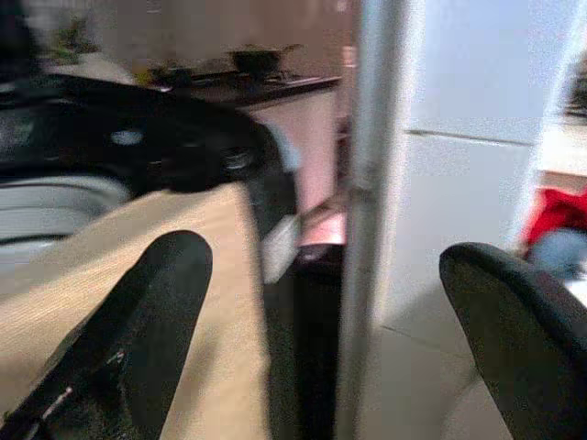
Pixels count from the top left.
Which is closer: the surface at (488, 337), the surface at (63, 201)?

The surface at (488, 337)

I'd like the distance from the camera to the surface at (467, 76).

34.8 cm

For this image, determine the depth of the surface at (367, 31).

36.5 cm

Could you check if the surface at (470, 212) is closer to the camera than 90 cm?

Yes

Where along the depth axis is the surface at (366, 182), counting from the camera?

43.6 cm

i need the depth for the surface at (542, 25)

30.7 cm

